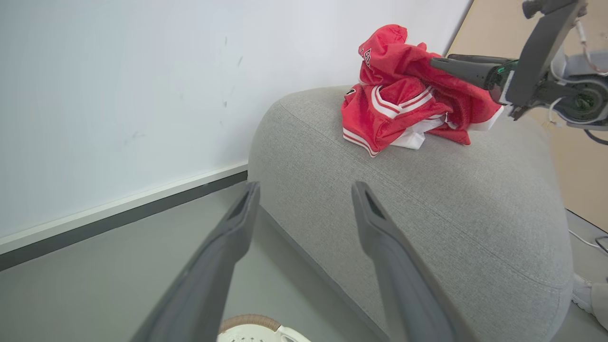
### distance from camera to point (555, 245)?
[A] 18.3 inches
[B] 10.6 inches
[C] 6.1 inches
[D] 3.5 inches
B

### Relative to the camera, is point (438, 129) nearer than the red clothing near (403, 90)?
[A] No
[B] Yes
A

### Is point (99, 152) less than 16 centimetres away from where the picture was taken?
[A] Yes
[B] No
B

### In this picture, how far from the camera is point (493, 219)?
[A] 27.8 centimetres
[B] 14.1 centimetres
A

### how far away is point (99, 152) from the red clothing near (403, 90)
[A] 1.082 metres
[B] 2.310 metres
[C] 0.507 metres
C

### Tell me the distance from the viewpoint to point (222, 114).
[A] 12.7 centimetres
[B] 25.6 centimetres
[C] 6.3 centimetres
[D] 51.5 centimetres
D

